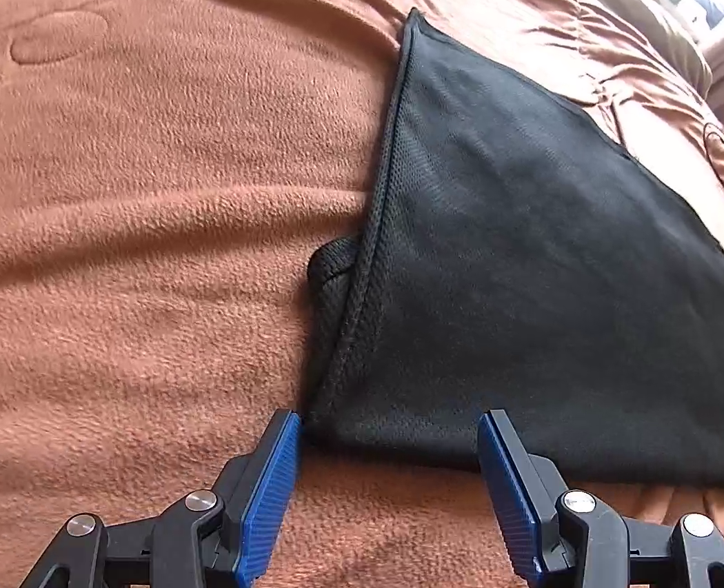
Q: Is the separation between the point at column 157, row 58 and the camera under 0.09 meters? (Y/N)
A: N.
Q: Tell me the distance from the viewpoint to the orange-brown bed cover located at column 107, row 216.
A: 0.12 meters.
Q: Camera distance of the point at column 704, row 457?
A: 0.19 meters.
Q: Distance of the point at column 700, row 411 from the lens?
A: 0.20 meters.
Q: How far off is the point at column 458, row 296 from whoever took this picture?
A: 0.16 meters.
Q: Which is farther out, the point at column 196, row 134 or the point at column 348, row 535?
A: The point at column 196, row 134.
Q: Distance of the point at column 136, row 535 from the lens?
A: 0.07 meters.
